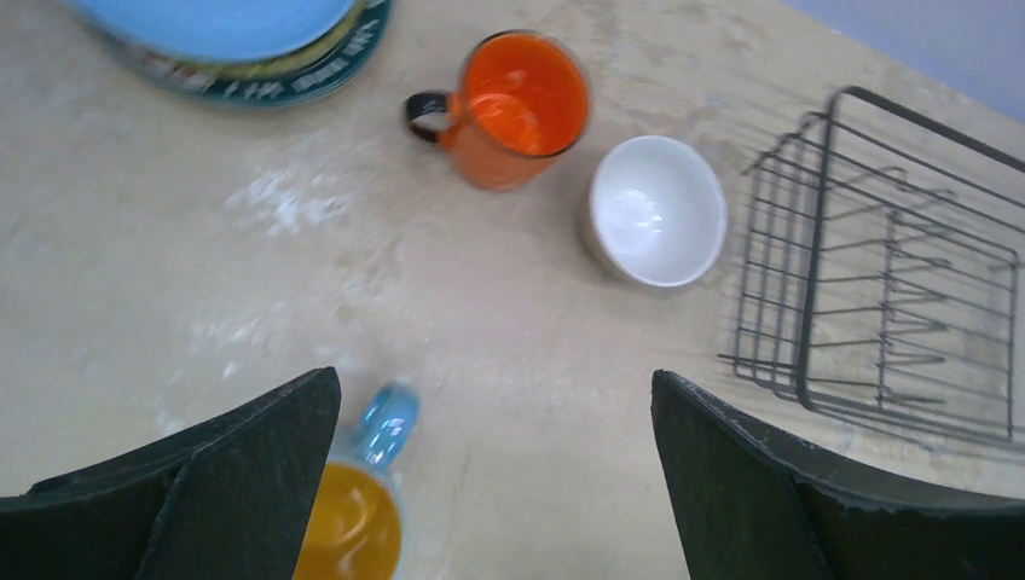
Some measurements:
**where is the handle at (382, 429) relative to the camera? answer as x, y, z in millimeters, using x right, y up, z backward.**
(-72, -73, -275)

**In millimeters, what is the displacement from the camera's optical center to the mug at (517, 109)? Use the axes x right, y up, z backward.**
(-1, 143, -407)

